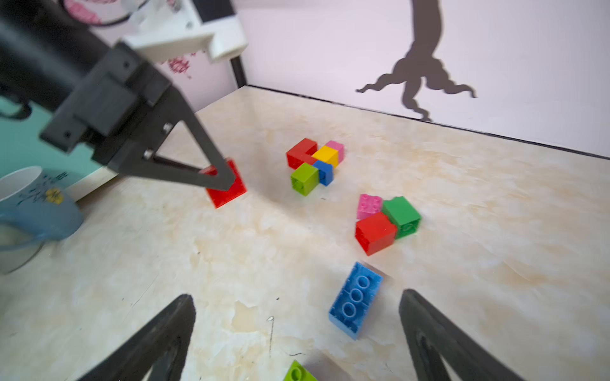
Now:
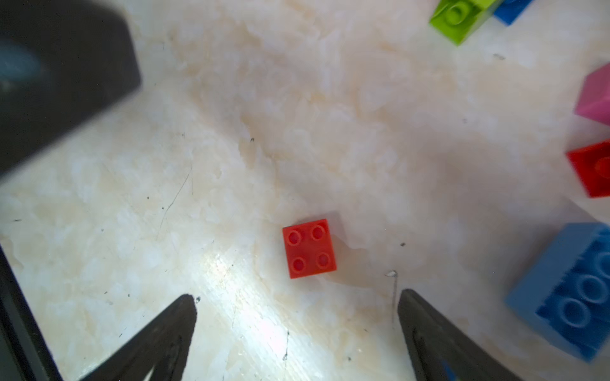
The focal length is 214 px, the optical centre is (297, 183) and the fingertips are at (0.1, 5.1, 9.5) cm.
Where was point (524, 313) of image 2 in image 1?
[330, 318]
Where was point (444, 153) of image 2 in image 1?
[299, 244]
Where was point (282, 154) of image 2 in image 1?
[214, 258]
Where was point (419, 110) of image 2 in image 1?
[288, 226]
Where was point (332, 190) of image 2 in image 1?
[240, 274]
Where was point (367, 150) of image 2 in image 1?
[261, 249]
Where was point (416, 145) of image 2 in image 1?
[286, 243]
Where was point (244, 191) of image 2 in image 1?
[188, 284]
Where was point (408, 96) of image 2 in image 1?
[283, 220]
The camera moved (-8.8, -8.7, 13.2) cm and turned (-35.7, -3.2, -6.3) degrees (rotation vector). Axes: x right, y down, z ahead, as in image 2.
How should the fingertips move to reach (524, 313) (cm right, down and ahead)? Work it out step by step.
In image 1: (330, 318)
Lens distortion: small
Without the rotation = (330, 318) rotated by (35.7, 3.2, 6.3) degrees = (330, 174)
Disparity in x = 330 - 524 = -194 px
Pixels from centre = 330 - 297 = 33 px
Depth = (focal length · move right - pixels from centre · move ahead) / disparity = (214 · (-8.8) - 33 · 13.2) / (-194) = (-1883.2 - 435.6) / (-194) = -2318.8 / (-194) = 12.0 cm
Right of the camera ≈ 12.8 cm
Down from the camera ≈ 6.8 cm
Offset = (right, down, depth) - fingertips = (12.8, 6.8, 12.0) - (0.1, 5.1, 9.5) = (12.7, 1.7, 2.5) cm
Between the fingers? no
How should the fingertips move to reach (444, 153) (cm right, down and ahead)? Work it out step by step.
In image 1: (299, 244)
Lens distortion: small
Without the rotation = (299, 244) rotated by (35.7, 3.2, 6.3) degrees = (312, 107)
Disparity in x = 312 - 444 = -132 px
Pixels from centre = 312 - 297 = 15 px
Depth = (focal length · move right - pixels from centre · move ahead) / disparity = (214 · (-8.8) - 15 · 13.2) / (-132) = (-1883.2 - 198) / (-132) = -2081.2 / (-132) = 15.8 cm
Right of the camera ≈ 11.0 cm
Down from the camera ≈ -2.1 cm
Offset = (right, down, depth) - fingertips = (11.0, -2.1, 15.8) - (0.1, 5.1, 9.5) = (10.9, -7.2, 6.3) cm
Between the fingers? no
